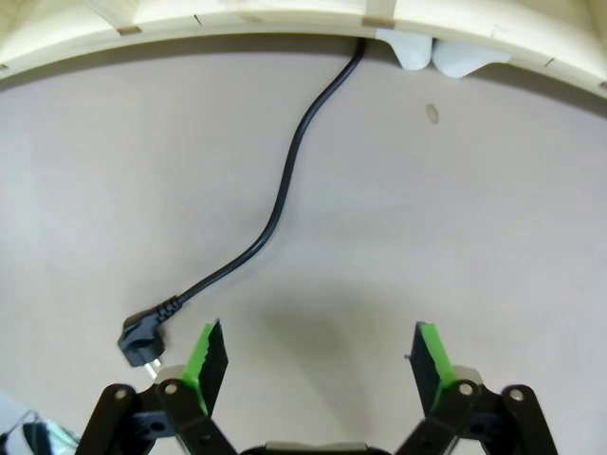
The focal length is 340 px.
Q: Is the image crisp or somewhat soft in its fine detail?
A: Somewhat soft.
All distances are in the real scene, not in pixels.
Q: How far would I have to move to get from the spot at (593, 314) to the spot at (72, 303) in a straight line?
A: 49.1 centimeters
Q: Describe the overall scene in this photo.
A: A black power cord with an angled plug lies on a plain, pale surface, running out from under a curved, cream-coloured structure at the top. Two black gripper fingers with green pads reach in from the bottom edge. Two white, rounded pieces stick out from beneath the curved structure.
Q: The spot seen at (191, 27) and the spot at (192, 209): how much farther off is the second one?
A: The spot at (192, 209) is farther by 5.5 centimeters.
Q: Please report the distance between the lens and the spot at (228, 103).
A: I'd estimate 25.9 centimeters.
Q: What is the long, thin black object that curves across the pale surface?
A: It is a power cord with a plug on its end.
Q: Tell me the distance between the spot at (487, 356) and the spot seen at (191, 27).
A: approx 34.1 centimeters
